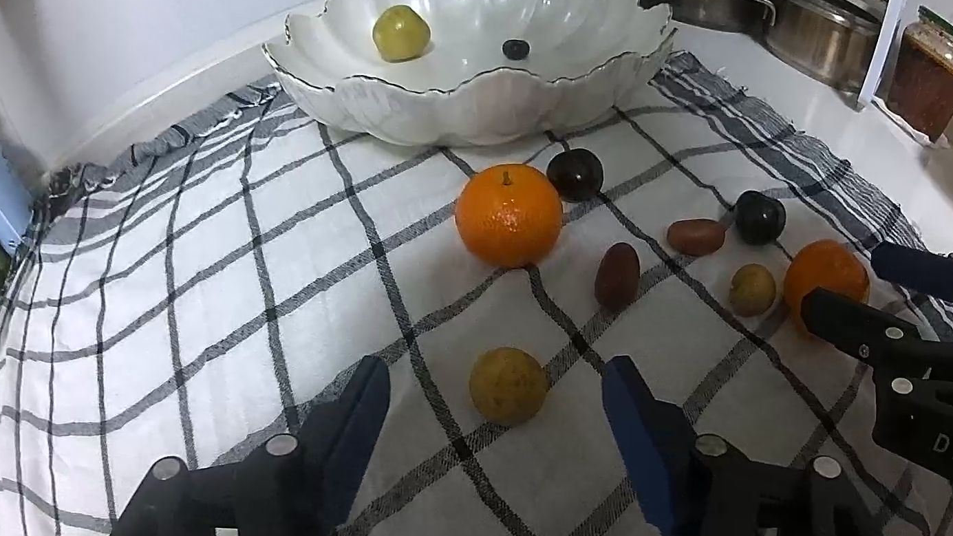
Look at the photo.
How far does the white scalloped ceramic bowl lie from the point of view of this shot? 185 millimetres
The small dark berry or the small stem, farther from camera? the small dark berry
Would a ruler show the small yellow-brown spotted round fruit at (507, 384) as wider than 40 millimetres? no
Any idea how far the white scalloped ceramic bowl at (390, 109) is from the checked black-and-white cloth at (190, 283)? 146 millimetres
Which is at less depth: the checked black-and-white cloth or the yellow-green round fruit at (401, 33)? the checked black-and-white cloth
